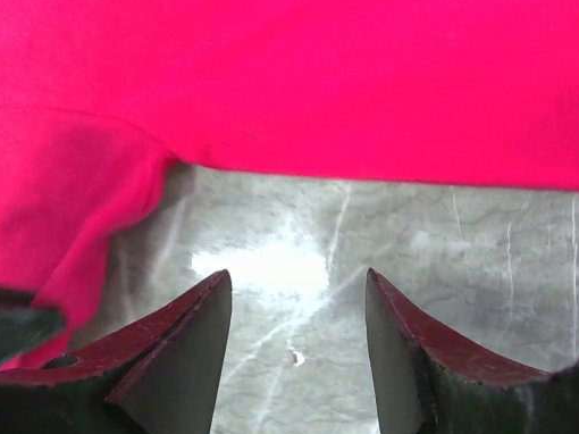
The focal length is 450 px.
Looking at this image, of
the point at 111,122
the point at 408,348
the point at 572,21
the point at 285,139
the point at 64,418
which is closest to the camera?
the point at 64,418

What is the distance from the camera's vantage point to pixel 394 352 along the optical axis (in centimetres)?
9.3

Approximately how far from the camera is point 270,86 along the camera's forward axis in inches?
7.59

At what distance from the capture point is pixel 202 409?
4.45 inches

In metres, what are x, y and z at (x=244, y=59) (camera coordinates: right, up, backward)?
(-0.019, 0.068, -0.196)

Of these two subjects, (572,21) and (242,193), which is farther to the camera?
(242,193)

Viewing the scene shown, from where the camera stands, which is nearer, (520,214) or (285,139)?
(520,214)

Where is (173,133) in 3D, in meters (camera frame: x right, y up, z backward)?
(-0.054, 0.038, -0.210)

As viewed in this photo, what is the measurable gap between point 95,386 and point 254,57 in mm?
161

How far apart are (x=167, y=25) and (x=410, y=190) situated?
13.2 centimetres

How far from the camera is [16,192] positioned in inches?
9.82

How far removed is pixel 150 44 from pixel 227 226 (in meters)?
0.091

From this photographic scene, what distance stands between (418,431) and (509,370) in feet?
0.059

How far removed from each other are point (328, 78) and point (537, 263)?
0.361 feet

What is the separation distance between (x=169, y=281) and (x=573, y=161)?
184 millimetres

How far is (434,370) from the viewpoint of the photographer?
0.070 metres

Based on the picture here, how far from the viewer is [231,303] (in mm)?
151

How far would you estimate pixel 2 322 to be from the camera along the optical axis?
0.621ft

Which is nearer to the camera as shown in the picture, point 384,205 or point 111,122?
point 384,205

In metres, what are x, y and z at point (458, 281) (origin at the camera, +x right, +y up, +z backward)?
(0.068, -0.026, -0.177)

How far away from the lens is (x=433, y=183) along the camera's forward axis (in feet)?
0.577

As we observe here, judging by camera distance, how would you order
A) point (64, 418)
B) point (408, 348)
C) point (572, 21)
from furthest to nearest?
point (572, 21) → point (408, 348) → point (64, 418)

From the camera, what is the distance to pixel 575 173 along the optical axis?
158mm
